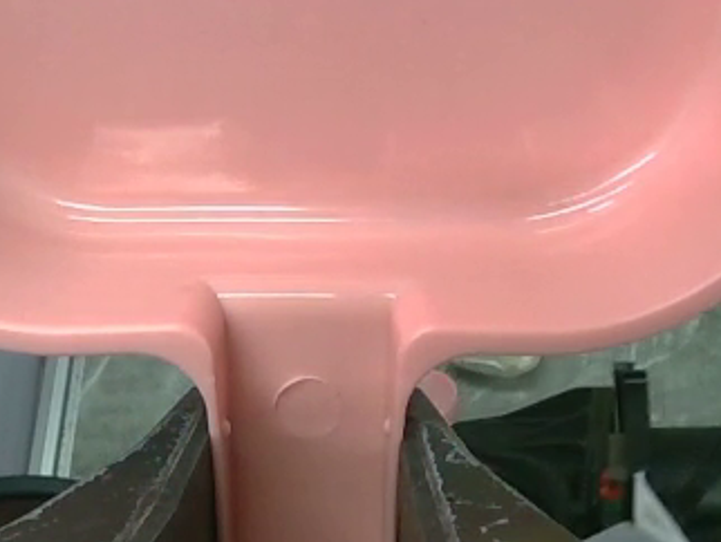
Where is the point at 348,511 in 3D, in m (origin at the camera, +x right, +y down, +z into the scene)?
(-0.002, 0.034, 0.124)

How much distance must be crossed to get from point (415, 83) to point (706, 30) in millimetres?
40

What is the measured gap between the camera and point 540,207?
0.435 ft

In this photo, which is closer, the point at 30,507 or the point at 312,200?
the point at 312,200

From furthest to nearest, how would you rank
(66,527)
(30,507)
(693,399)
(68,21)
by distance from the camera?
(693,399), (30,507), (68,21), (66,527)

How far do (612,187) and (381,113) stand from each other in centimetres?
3.6

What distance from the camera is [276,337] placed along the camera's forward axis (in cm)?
11.9

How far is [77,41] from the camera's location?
120 millimetres

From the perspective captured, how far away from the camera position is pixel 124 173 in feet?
0.433

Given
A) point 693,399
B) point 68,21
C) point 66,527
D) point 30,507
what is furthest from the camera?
point 693,399

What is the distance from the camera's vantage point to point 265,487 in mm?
122

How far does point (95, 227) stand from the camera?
0.438 ft

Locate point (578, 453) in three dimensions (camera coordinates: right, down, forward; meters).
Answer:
(0.097, 0.081, 0.387)

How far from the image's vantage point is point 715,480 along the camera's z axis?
351mm

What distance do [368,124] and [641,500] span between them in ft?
0.855

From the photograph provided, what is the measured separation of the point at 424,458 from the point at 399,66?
53 mm

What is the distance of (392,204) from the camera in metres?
0.133

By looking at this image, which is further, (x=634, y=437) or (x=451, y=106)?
(x=634, y=437)

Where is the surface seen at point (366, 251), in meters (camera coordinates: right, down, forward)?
(0.001, -0.003, 0.130)

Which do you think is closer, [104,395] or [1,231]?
[1,231]

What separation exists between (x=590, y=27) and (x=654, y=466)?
0.279m

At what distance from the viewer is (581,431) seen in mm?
401
